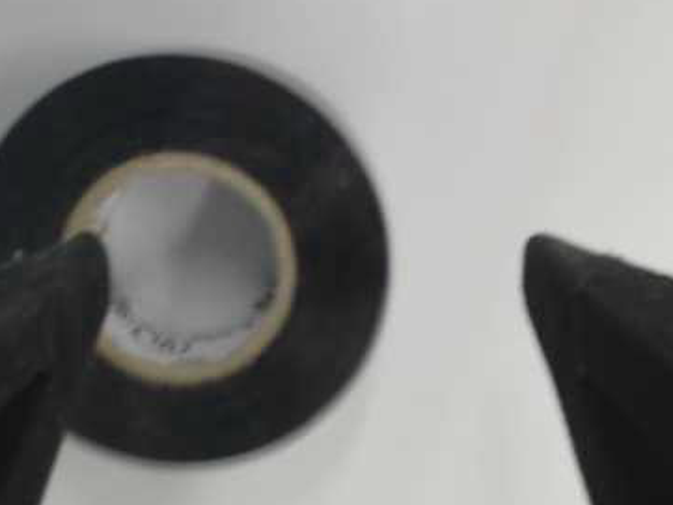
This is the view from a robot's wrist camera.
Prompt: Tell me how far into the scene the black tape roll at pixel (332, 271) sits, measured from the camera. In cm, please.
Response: 18.8 cm

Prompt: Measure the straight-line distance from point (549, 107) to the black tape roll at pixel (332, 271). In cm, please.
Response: 5.0 cm

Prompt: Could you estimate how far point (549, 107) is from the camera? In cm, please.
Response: 20.6 cm

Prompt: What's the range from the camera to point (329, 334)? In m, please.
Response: 0.191 m

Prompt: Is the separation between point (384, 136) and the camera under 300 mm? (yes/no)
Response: Yes

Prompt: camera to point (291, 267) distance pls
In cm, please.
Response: 18.9 cm

